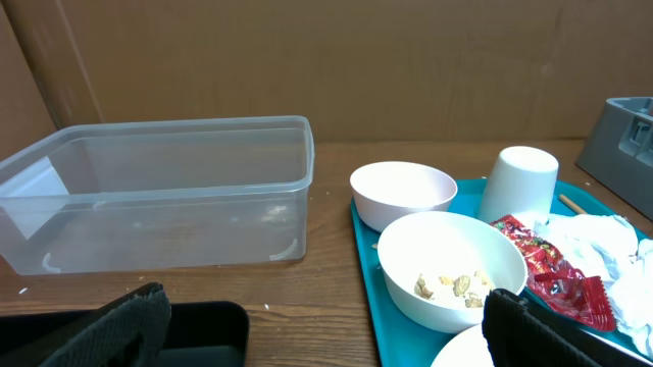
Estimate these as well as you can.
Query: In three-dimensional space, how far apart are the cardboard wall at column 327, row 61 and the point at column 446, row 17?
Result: 7.7 inches
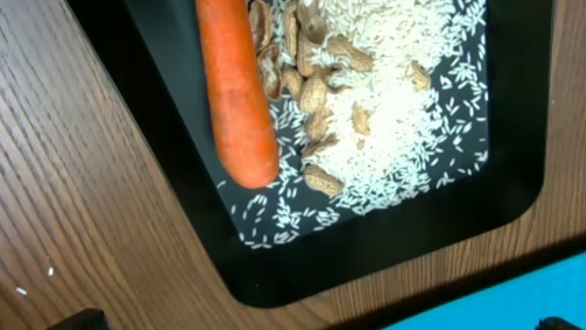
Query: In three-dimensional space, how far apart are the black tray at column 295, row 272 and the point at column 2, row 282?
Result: 6.6 inches
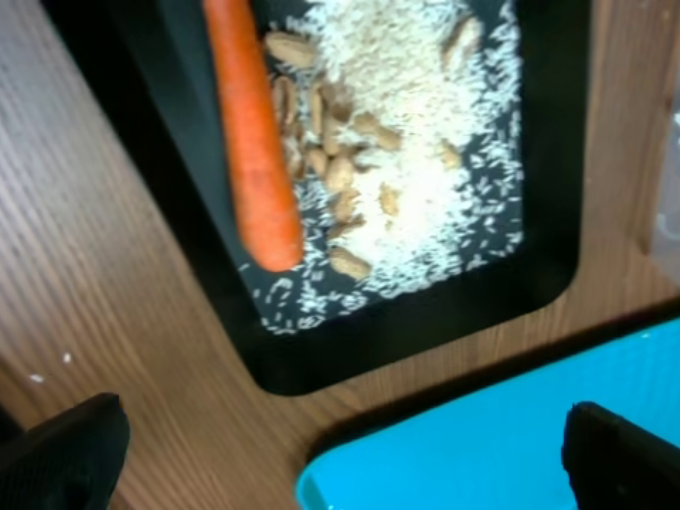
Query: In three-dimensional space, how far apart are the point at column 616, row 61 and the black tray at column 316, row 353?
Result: 8.9 inches
